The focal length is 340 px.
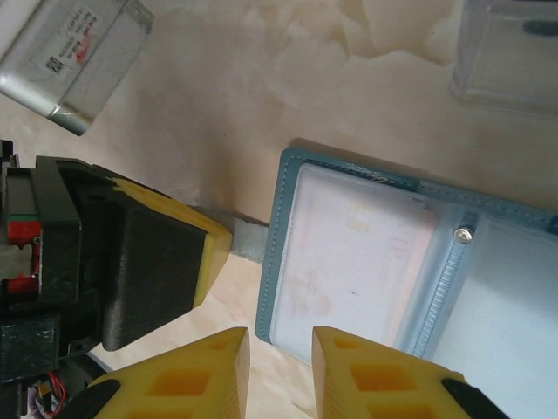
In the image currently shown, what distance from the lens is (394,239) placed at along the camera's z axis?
0.131 metres

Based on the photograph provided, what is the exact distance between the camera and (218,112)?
0.168 meters

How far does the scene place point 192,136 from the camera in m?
0.180

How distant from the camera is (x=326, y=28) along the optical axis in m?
0.133

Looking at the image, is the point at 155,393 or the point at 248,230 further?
the point at 248,230

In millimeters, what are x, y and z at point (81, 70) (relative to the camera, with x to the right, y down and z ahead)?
(-61, -44, 104)

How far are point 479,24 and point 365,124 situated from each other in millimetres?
47

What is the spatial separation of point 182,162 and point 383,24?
0.390ft

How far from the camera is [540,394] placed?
0.123 meters

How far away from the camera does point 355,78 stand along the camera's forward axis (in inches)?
5.22

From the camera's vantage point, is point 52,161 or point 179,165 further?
point 179,165

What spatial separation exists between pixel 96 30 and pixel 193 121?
0.077 metres

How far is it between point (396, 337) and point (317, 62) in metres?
0.116

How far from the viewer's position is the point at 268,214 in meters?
0.168

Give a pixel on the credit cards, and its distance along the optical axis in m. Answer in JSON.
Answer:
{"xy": [367, 263], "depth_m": 0.139}

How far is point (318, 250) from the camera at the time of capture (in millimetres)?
149

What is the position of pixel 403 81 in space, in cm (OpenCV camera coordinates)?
(4.5, -4.8, 12.4)

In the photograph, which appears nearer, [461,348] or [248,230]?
[461,348]
